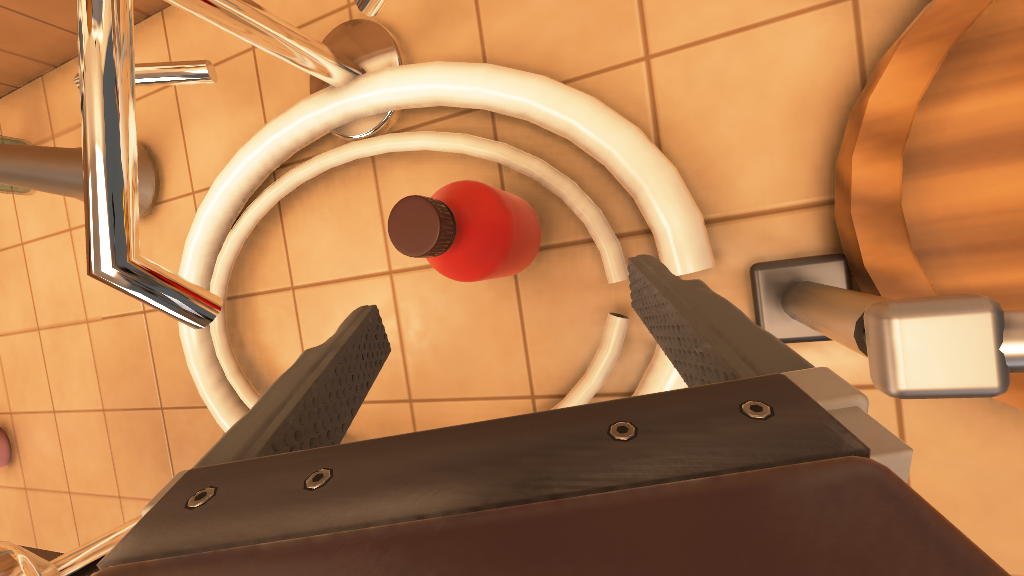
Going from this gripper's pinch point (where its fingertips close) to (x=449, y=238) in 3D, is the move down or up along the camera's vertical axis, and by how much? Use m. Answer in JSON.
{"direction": "up", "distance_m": 0.034}

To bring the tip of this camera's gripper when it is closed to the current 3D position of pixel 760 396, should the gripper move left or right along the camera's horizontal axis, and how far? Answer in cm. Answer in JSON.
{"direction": "right", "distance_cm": 4.3}

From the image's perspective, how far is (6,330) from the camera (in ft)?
2.197

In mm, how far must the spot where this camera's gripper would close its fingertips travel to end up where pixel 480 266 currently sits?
74

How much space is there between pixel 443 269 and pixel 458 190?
49mm

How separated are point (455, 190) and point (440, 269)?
50mm

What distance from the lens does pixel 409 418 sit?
42.0 cm

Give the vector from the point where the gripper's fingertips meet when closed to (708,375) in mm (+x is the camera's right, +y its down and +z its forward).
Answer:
(54, 15, -79)

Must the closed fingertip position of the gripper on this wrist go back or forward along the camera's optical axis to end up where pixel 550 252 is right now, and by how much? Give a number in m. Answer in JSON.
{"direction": "forward", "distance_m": 0.171}

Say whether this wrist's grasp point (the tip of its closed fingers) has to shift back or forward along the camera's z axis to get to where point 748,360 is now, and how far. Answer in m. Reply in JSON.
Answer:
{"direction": "back", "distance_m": 0.092}

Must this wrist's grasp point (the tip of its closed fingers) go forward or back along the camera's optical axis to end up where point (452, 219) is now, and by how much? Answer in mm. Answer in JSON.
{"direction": "forward", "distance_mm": 37}

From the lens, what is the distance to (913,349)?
146mm

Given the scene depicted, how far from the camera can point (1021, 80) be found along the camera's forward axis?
0.244 meters

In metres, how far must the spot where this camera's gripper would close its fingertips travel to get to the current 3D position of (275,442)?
0.104

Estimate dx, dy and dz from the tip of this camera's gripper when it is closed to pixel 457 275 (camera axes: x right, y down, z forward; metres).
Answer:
(-0.031, -0.016, 0.076)

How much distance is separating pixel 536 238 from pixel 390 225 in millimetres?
121

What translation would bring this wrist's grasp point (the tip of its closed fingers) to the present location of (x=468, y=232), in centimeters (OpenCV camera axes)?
(-2.2, -4.0, 5.2)

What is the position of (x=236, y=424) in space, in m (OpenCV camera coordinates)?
(-0.073, 0.036, 0.111)

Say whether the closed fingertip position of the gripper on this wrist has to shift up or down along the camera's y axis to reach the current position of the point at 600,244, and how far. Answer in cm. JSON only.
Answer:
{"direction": "up", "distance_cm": 4.0}

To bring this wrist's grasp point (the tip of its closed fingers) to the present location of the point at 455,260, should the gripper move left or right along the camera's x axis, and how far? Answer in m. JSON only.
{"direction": "left", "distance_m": 0.030}
